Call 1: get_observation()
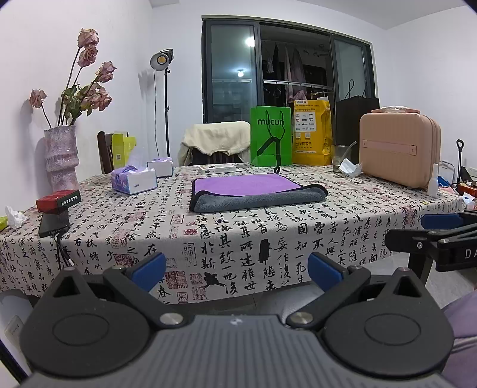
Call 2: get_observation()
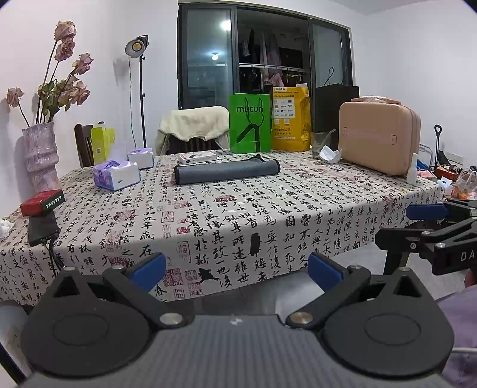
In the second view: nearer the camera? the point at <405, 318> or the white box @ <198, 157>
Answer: point at <405, 318>
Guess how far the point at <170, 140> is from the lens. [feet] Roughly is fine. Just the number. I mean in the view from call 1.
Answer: 7
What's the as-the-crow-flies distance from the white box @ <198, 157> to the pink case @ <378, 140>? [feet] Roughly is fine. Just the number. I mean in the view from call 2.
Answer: 2
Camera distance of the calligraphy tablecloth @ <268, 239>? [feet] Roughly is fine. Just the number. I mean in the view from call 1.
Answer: 1
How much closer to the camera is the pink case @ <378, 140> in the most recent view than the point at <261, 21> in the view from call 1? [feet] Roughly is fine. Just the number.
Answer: 5
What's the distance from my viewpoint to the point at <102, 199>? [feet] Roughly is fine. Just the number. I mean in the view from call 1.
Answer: 2
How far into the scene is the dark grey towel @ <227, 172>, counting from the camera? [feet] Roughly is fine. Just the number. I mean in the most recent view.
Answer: 2
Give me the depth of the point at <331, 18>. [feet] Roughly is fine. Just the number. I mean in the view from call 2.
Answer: 7
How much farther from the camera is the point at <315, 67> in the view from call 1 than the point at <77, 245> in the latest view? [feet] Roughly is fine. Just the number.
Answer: 11
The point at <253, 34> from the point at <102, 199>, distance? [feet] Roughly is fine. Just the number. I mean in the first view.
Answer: 8
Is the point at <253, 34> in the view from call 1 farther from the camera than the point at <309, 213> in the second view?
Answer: yes
